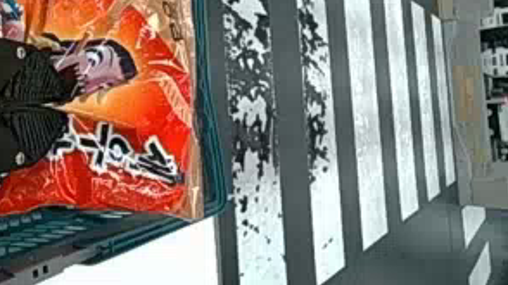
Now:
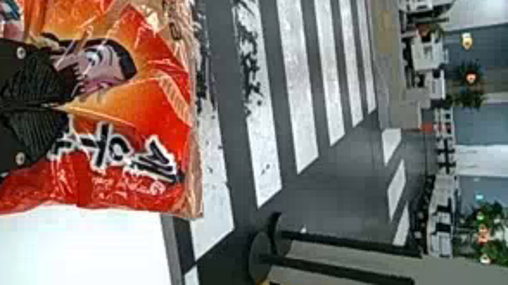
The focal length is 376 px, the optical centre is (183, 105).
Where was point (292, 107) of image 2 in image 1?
[361, 176]
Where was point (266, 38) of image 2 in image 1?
[336, 99]
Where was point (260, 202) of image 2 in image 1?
[319, 280]
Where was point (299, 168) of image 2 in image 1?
[366, 244]
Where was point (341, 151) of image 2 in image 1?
[414, 227]
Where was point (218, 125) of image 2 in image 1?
[279, 191]
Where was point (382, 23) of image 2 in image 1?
[464, 87]
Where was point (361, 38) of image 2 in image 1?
[440, 102]
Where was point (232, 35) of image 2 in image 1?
[300, 96]
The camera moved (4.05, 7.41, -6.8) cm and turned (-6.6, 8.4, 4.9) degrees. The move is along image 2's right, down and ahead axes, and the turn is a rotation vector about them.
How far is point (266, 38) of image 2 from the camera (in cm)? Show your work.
Same point in image 1: (336, 99)
Lens distortion: small
With the camera's turn undone = (336, 99) rotated by (6.6, -8.4, -4.9) degrees = (273, 46)
Disparity in y = 46 − 38 = 8 px, too small to triangulate
Depth by eye ≈ 276.1 cm
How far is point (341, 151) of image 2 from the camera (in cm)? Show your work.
Same point in image 1: (414, 227)
Lens distortion: small
With the camera's turn undone = (414, 227) rotated by (6.6, -8.4, -4.9) degrees = (346, 158)
Disparity in y = 158 − 151 = 7 px, too small to triangulate
Depth by eye ≈ 410.7 cm
